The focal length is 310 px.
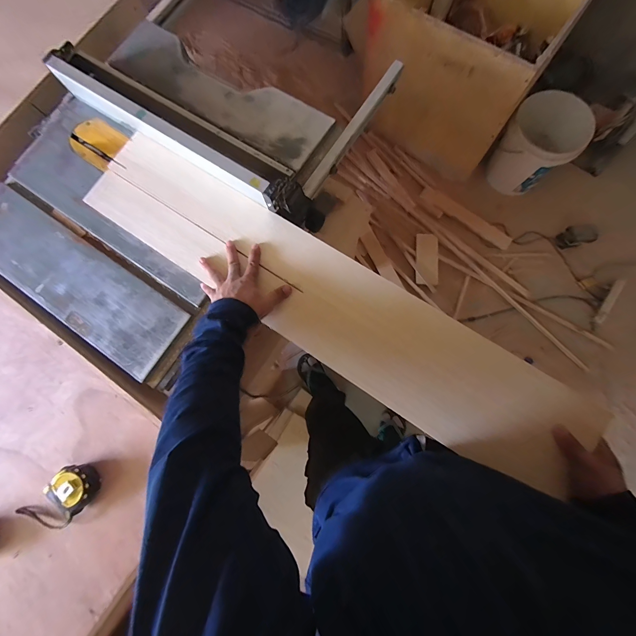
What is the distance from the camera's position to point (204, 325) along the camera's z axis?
0.46 meters

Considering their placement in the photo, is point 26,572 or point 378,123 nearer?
point 26,572

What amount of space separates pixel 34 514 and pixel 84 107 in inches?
32.63

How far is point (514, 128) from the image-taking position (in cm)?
118.2

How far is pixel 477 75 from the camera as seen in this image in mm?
1019

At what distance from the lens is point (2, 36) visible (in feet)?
2.38

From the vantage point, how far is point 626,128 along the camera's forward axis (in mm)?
1226

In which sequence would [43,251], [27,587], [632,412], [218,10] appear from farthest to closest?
1. [218,10]
2. [632,412]
3. [43,251]
4. [27,587]

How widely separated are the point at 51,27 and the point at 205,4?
1249 millimetres

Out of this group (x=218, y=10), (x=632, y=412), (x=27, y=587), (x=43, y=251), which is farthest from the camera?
(x=218, y=10)

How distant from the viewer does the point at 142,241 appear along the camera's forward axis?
60.5 cm

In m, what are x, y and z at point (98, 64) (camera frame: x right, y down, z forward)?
(-0.467, -0.540, 0.653)

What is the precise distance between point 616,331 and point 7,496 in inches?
75.28

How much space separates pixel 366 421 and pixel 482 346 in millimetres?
620

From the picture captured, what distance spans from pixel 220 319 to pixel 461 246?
4.160ft

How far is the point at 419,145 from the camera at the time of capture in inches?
55.79

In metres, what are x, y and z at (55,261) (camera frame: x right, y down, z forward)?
(-0.530, -0.113, 0.618)

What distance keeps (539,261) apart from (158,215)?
1468 millimetres

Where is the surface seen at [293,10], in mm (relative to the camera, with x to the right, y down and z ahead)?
(-117, -1490, 1485)

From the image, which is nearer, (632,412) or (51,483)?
(51,483)

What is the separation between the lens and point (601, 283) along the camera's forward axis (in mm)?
1363

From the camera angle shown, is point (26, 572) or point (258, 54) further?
point (258, 54)

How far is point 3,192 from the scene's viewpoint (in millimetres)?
655
